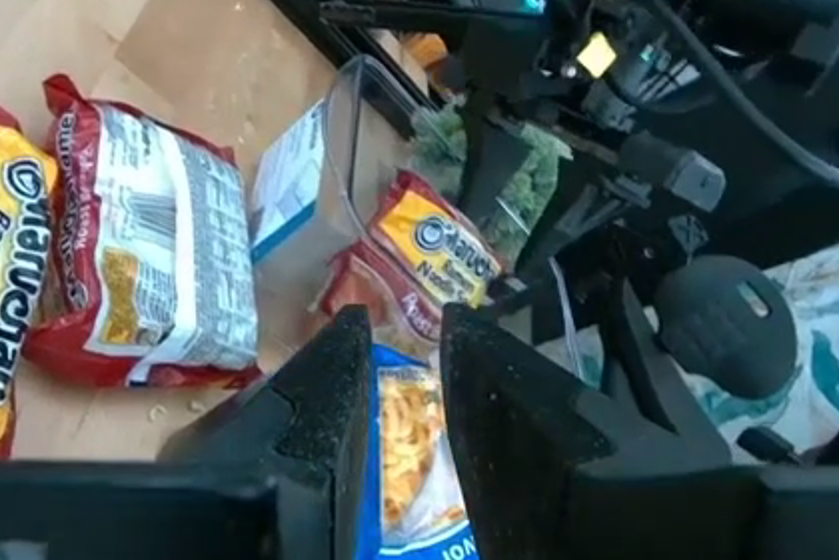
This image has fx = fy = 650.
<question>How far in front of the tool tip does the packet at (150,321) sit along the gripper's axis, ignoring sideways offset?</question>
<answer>The fingertips would come level with the packet at (150,321) after a forward move of 12.6 centimetres.</answer>
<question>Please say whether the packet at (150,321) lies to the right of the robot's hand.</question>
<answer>no</answer>
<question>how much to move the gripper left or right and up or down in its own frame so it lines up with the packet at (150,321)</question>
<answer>Aligning the claw with the packet at (150,321) in the gripper's frame takes 8.5 centimetres left and 7.0 centimetres down.</answer>
